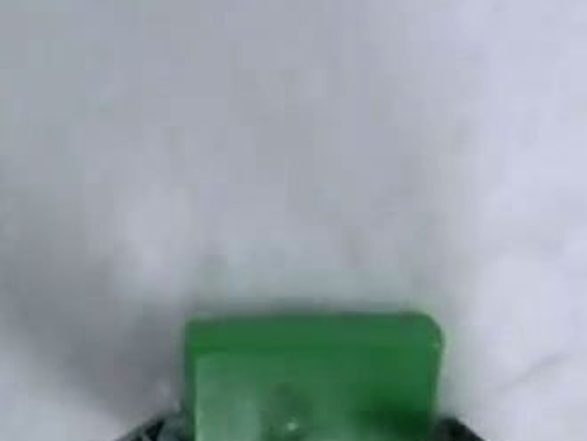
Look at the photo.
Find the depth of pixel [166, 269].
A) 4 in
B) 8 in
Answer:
A
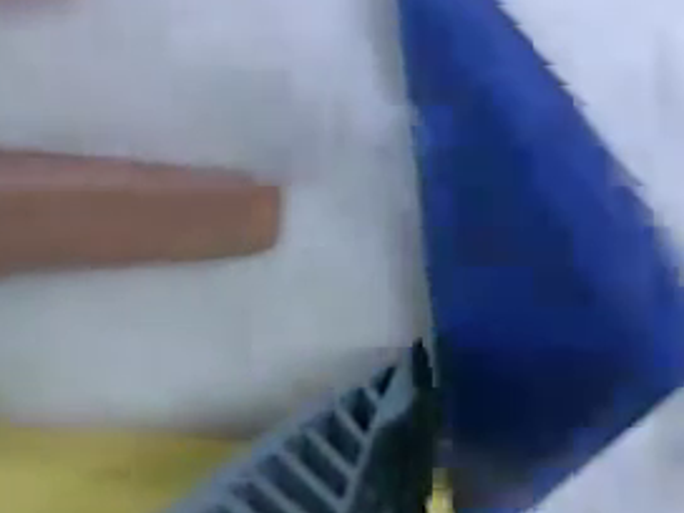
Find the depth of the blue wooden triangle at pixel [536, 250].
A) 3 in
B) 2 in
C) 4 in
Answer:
C
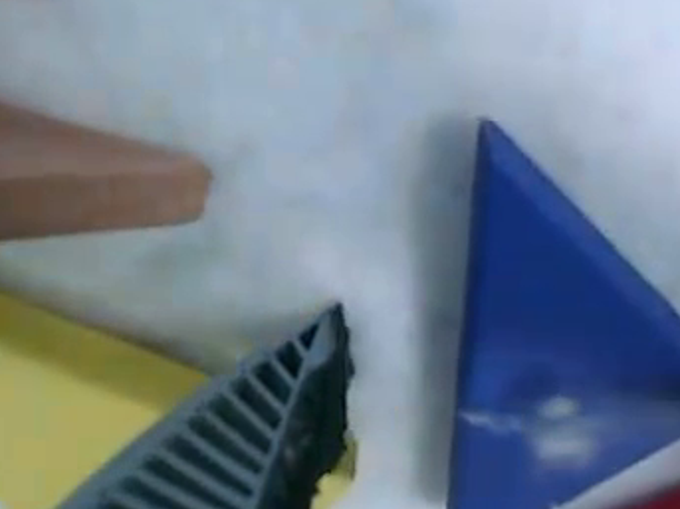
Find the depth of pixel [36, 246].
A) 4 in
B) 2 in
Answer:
A
